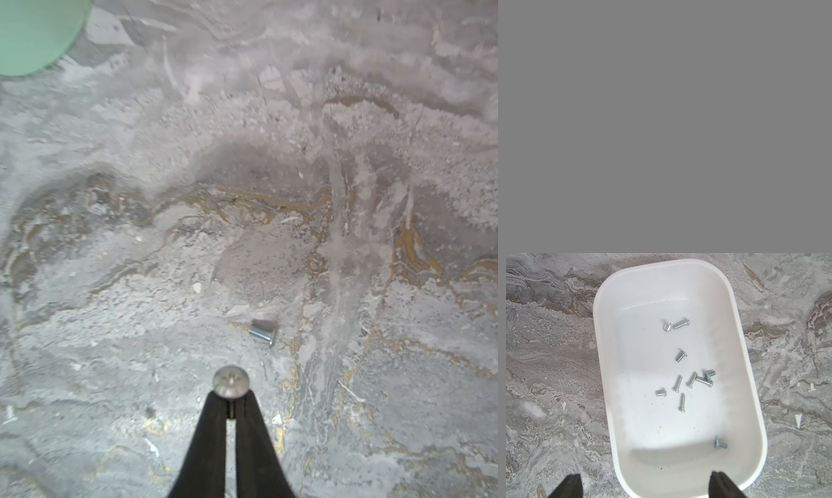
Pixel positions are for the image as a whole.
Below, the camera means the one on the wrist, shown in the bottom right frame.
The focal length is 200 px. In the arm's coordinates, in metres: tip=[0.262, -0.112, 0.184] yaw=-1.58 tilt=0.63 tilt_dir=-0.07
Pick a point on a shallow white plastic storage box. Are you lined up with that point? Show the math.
Shallow white plastic storage box: at (605, 358)
Spot straight below the gripper: (640, 430)
Error right in the picture: about -0.038 m
Error up in the picture: about 0.078 m
Picture right, in the arm's axes = (cos(yaw), sin(yaw)) = (cos(-1.58), sin(-1.58)) = (-0.009, -1.000)
Picture up, in the arm's axes = (-sin(yaw), cos(yaw)) = (1.000, -0.009)
Move = error right * picture right + error up * picture up = -0.038 * (-0.009, -1.000) + 0.078 * (1.000, -0.009) = (0.078, 0.037) m
Goal = tip + move = (0.262, -0.112) + (0.078, 0.037) = (0.340, -0.075) m
Length of the move = sqrt(0.078^2 + 0.037^2) = 0.086 m
Lined up (within 0.02 m)? 0.086 >= 0.02, so no
